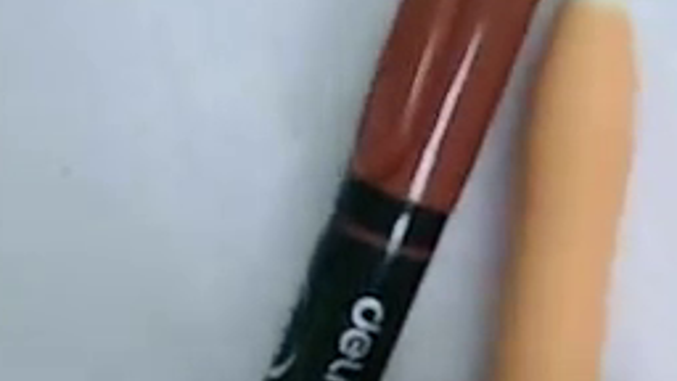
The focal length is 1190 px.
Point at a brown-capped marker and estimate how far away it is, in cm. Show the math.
Pixel: (427, 133)
Endpoints: (360, 125), (471, 168)
Size in pixels = √((471 − 360)² + (168 − 125)²) = 119 px
Physical size ≈ 1.4 cm
Depth = focal length × physical size ÷ size in pixels = 1190 × 1.4 ÷ 119 = 14.0 cm
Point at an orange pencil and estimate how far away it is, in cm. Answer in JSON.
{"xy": [556, 239], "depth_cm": 14.0}
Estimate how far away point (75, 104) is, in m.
0.143
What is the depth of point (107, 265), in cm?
14.6
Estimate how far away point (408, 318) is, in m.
0.150
